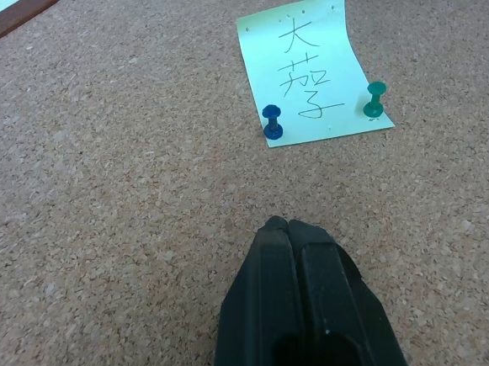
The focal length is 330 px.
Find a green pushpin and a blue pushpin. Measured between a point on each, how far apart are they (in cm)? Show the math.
Green pushpin: at (374, 99), depth ≈ 13.2 cm
Blue pushpin: at (272, 120), depth ≈ 12.6 cm
Offset in the image plane ≈ 4.3 cm
Depth offset = 13.2 - 12.6 = 0.6 cm
Straight-line distance = √(offset in the image plane² + depth offset²) = √(4.3² + 0.6²) = 4.3 cm
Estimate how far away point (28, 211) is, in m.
0.118
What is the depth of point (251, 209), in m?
0.115
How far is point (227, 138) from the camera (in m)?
0.134
